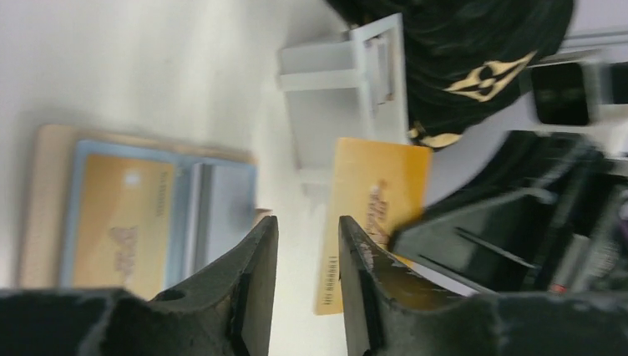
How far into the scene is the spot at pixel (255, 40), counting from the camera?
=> 0.282m.
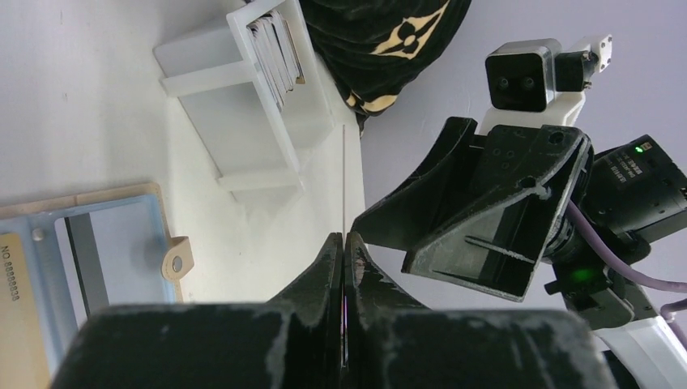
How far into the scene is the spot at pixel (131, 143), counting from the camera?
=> 0.227m.
